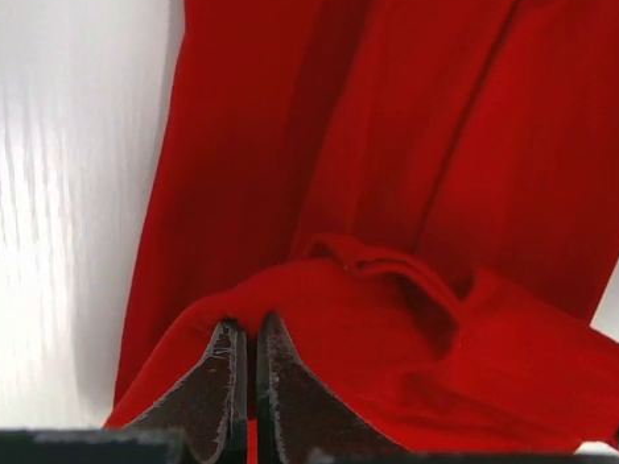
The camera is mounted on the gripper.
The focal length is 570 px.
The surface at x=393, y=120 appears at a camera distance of 23.0 cm.
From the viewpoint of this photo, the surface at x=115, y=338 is 22.3 cm away.
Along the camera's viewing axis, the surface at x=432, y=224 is 23.9 cm out.
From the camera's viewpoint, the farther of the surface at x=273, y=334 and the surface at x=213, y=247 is the surface at x=213, y=247.
